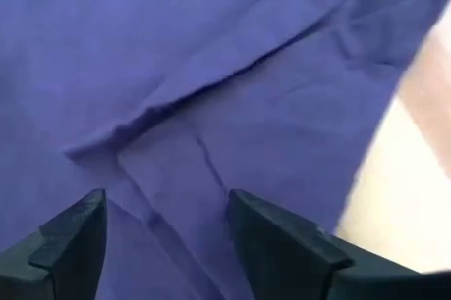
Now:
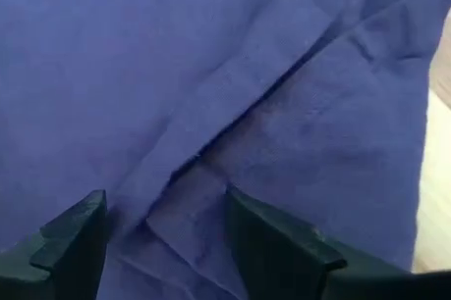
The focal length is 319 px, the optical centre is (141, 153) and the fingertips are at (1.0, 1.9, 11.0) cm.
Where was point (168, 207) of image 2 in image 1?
[140, 148]
